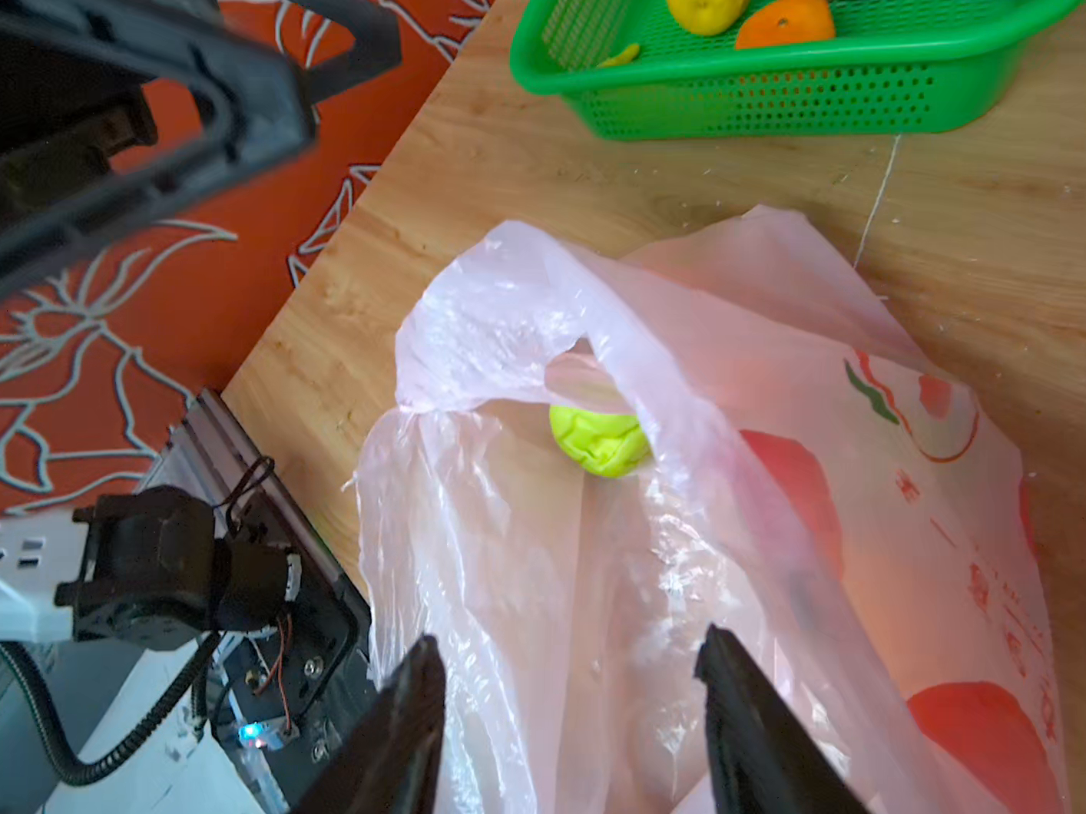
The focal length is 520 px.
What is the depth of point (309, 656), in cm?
39.7
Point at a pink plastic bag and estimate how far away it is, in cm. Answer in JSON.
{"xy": [662, 331], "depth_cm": 15.3}
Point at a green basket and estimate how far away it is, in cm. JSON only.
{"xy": [918, 65], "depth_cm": 28.5}
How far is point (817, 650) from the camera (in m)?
0.114
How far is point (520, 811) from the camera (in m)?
0.209
